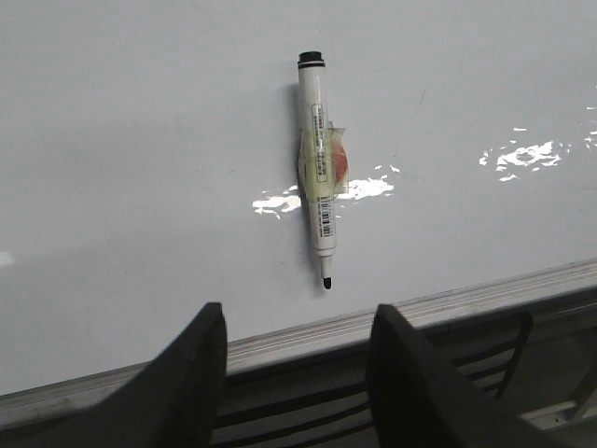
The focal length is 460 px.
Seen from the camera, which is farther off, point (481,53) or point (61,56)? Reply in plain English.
Point (481,53) lies farther out.

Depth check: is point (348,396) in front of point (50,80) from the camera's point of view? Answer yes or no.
No

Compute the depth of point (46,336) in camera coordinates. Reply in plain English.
Point (46,336) sits about 0.266m away.

